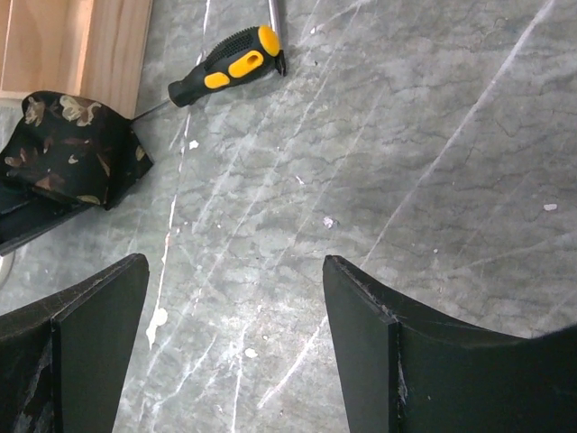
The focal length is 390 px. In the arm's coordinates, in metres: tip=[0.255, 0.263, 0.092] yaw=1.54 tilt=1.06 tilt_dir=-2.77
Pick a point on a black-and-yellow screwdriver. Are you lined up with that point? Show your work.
Black-and-yellow screwdriver: at (243, 58)
Going straight down, the gripper lands at: (324, 256)
Offset right in the image ~ -0.034 m
Offset up in the image ~ 0.111 m
Image right, in the arm's axes = (cos(yaw), sin(yaw)) = (cos(1.54), sin(1.54)) = (0.031, 1.000)
Image up, in the arm's axes = (-sin(yaw), cos(yaw)) = (-1.000, 0.031)
Move = offset right * image right + offset up * image up = -0.034 * (0.031, 1.000) + 0.111 * (-1.000, 0.031) = (-0.112, -0.031) m
Target = tip + move = (0.255, 0.263) + (-0.112, -0.031) = (0.143, 0.232) m
Length of the move = sqrt((-0.112)**2 + (-0.031)**2) = 0.116 m
Lined up (within 0.02 m)? 0.116 >= 0.02, so no
